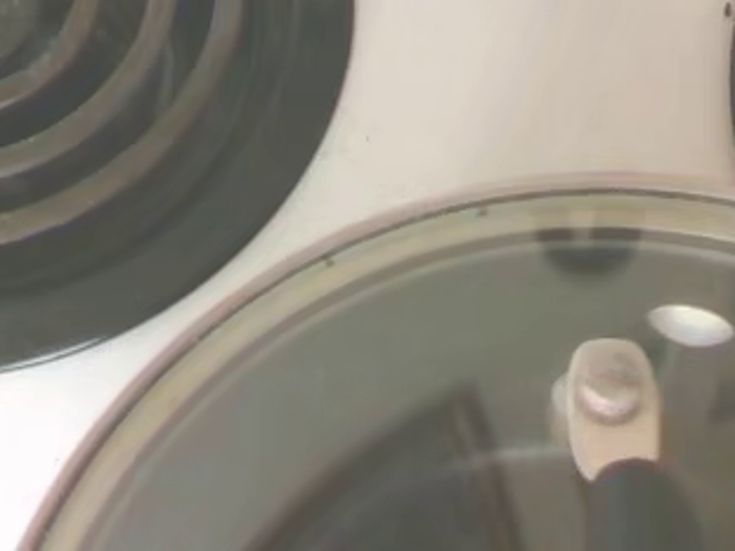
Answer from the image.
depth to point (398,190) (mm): 326
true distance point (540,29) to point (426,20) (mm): 27
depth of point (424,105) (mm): 333
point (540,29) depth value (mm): 339
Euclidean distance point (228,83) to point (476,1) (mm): 65
